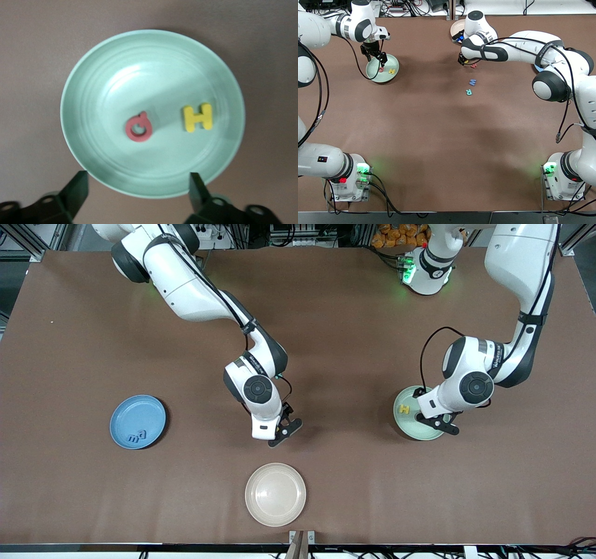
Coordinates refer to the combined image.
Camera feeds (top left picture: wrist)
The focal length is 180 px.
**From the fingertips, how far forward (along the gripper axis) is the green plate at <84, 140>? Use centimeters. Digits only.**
6.3

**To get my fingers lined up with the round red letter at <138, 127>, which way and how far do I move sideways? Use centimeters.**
left: 0.4

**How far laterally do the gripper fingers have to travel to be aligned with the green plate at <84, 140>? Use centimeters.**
left: 7.3

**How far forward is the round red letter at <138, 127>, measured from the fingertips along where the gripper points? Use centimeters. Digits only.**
6.0

